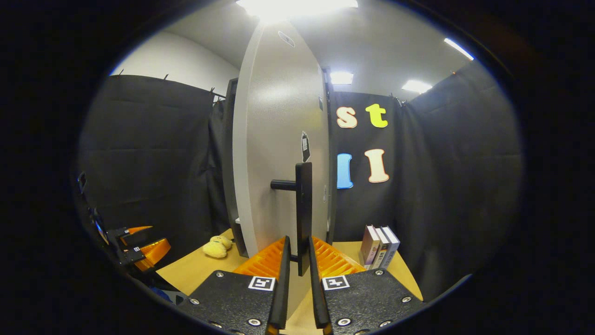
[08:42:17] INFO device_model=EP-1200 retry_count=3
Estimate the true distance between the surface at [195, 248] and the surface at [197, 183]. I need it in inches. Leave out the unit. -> 26.4
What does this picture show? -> A wide-angle view from a gripper facing a tall pale door-like panel with a dark handle, with a table, some items on it, and dark curtains with colorful letters behind.
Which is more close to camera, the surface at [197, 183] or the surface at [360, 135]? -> surface at [197, 183]
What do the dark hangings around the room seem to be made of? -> They seem to be made of fabric.
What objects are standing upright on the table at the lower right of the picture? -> Books
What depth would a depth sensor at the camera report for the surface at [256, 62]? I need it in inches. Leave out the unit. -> 4.3
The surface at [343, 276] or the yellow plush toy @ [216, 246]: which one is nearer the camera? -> surface at [343, 276]
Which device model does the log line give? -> EP-1200
